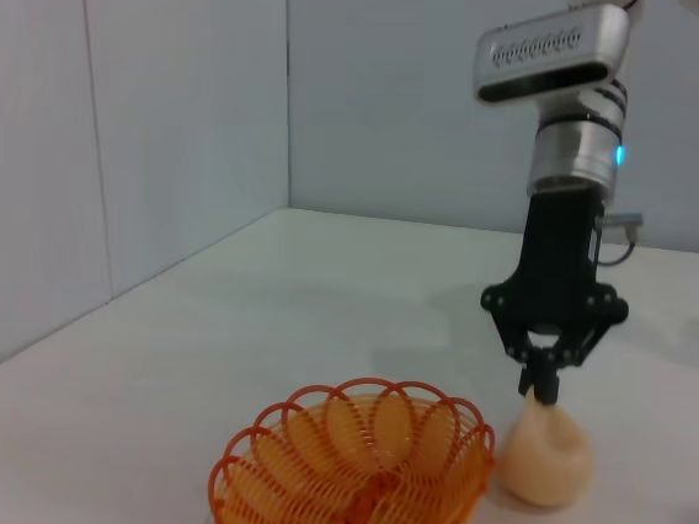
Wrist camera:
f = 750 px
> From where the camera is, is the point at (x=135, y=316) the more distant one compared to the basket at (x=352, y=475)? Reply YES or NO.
YES.
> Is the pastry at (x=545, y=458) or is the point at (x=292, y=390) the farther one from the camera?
The point at (x=292, y=390) sits farther back.
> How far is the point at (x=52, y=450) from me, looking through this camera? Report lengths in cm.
The depth is 47.3 centimeters.
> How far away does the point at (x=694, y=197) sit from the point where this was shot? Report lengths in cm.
Looks like 90.3 centimeters.
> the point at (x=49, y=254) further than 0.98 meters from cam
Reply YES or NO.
NO.
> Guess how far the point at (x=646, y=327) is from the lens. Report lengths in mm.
Depth: 700 millimeters.
